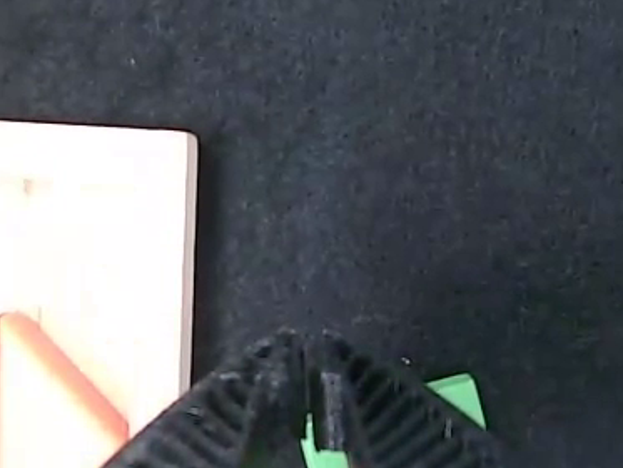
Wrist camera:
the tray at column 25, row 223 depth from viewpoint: 15.6 cm
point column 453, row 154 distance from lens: 15.4 cm
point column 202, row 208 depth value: 15.7 cm
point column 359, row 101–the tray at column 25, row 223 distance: 7.1 cm
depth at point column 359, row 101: 15.5 cm
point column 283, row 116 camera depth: 15.6 cm
